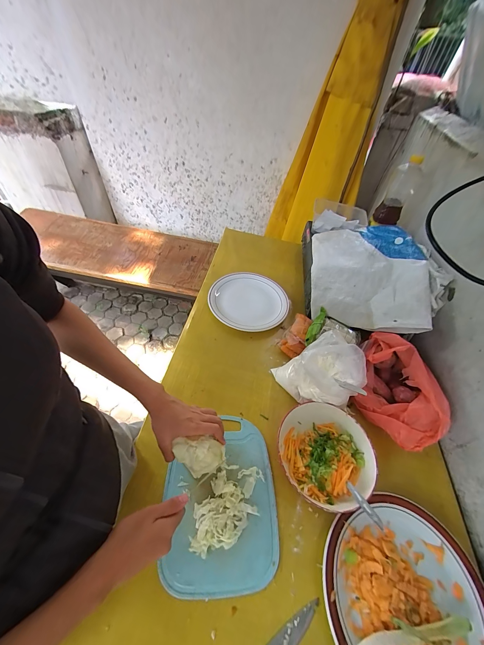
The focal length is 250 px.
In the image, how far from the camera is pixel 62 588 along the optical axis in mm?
253

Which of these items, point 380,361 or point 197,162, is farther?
point 197,162

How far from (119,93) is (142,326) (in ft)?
3.80

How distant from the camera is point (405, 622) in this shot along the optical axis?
1.119ft

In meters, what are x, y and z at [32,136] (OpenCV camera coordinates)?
(-0.947, -0.842, 1.148)

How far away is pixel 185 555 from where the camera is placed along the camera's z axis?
0.38 metres

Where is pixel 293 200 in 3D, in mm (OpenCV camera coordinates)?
(238, -566, 1183)

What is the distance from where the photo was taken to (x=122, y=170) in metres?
1.30

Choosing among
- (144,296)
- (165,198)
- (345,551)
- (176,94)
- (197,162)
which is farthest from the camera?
(144,296)

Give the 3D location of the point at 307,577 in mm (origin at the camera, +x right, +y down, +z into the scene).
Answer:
(97, 378, 377)

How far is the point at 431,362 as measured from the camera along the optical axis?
63.1 centimetres

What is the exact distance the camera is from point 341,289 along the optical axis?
2.124ft

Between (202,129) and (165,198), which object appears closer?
(202,129)

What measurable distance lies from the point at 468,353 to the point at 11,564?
732 mm

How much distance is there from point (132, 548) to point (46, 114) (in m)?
1.61

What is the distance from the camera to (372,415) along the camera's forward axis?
0.52m

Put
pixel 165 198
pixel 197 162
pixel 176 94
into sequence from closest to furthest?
pixel 176 94
pixel 197 162
pixel 165 198

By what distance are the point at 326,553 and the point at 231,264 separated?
0.76 metres

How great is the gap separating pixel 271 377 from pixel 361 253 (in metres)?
0.42

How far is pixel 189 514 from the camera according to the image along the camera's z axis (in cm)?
40.7

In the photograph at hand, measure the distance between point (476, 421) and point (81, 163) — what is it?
181.1cm

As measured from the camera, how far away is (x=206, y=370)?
0.58 metres
